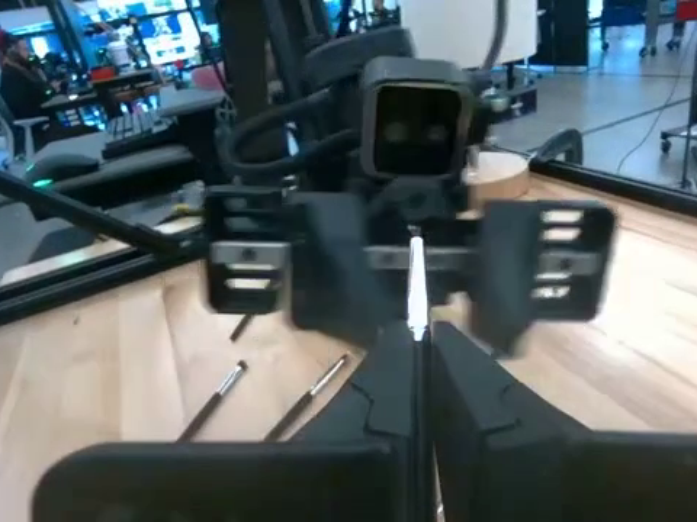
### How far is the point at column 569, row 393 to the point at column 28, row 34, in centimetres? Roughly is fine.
About 485 cm, straight-line.

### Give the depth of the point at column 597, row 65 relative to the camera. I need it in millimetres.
It's roughly 4874 mm from the lens.

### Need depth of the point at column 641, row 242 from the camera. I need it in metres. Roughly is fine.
Somewhere near 0.45 m.

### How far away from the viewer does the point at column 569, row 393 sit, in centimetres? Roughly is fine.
About 30 cm from the camera.

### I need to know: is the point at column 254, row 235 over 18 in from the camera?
No.

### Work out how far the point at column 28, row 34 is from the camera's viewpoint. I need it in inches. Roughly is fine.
Roughly 152 in.

